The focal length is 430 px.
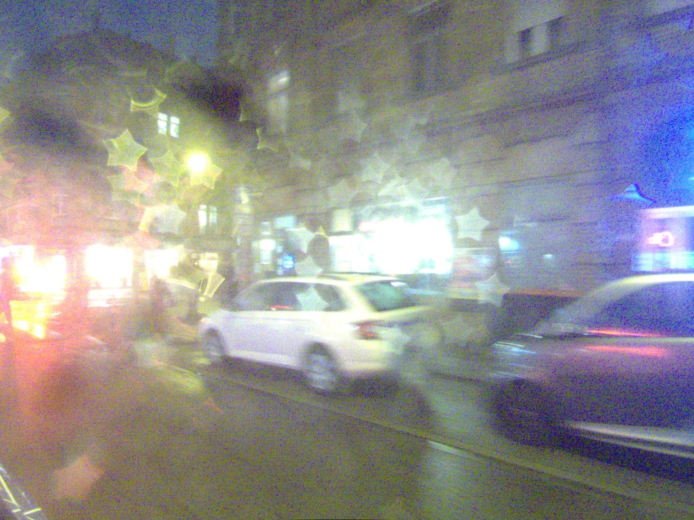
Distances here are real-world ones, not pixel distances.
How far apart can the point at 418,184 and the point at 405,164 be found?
60 centimetres

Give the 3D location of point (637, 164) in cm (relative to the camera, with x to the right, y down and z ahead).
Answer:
(469, -151, 707)

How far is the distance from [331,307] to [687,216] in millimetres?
5881

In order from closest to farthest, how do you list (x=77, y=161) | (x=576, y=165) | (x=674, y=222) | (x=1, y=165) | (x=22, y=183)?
(x=674, y=222), (x=576, y=165), (x=77, y=161), (x=22, y=183), (x=1, y=165)

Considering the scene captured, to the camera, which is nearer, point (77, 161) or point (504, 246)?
point (504, 246)

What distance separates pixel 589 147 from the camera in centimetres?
766

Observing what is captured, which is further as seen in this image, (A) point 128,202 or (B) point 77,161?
(A) point 128,202

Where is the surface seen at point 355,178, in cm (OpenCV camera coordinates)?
(22, -204, 1117)

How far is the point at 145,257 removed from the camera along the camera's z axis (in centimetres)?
3348

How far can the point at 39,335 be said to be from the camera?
9.92 meters

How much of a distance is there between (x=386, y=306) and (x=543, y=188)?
4.77 metres

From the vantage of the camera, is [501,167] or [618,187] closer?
[618,187]

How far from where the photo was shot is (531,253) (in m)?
8.30

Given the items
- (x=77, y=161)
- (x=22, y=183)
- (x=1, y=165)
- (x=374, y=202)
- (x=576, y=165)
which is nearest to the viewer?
(x=576, y=165)

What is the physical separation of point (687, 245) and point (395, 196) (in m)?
5.54

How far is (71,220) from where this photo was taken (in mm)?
29804

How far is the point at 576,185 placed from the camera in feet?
25.5

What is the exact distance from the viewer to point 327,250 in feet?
38.5

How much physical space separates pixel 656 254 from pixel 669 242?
10.2 inches

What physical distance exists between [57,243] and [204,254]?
10741 millimetres

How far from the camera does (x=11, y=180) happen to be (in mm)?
35395

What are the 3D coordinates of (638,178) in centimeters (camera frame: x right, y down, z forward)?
(473, -128, 710)

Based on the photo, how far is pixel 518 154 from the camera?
8.49m
